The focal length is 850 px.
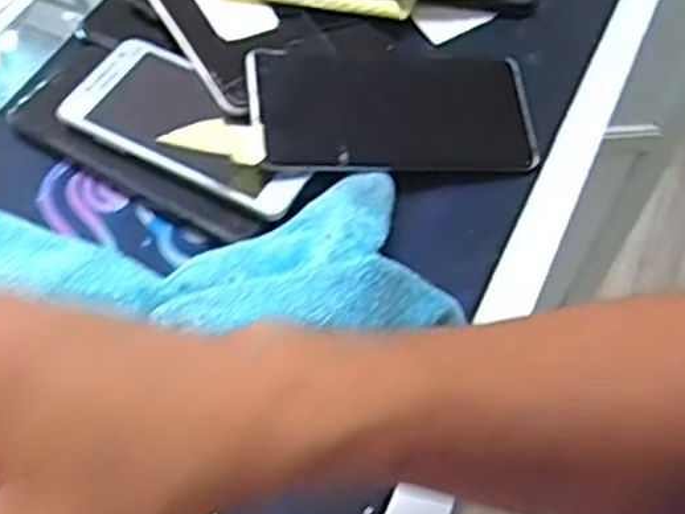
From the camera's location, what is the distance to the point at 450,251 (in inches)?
17.54

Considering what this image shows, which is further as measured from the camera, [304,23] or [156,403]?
[304,23]

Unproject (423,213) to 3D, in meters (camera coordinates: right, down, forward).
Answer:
(0.043, -0.023, 0.455)

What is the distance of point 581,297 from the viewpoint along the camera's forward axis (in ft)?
5.64

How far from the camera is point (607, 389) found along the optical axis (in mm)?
290

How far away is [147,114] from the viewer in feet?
1.52

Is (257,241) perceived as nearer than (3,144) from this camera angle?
Yes

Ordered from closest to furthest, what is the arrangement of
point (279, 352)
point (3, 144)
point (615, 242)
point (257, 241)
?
point (279, 352) → point (257, 241) → point (3, 144) → point (615, 242)

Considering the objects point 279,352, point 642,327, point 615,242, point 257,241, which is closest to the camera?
point 279,352

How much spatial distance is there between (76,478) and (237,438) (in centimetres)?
4.4

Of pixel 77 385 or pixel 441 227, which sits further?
pixel 441 227

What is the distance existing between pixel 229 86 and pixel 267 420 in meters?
0.27

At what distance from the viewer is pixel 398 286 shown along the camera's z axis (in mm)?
387

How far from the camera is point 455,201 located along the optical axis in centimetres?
46.1

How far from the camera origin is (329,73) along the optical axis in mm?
480

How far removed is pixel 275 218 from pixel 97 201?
10.2 centimetres

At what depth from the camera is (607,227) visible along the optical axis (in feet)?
5.63

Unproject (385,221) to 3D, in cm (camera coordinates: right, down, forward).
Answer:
(2.1, -1.8, 42.1)

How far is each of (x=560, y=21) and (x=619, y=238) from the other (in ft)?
4.10

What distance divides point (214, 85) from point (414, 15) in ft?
0.48

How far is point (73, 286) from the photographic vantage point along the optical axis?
387 millimetres

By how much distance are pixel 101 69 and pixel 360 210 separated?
18.3 centimetres

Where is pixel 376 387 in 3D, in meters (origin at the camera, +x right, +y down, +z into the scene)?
(0.010, 0.039, 0.255)
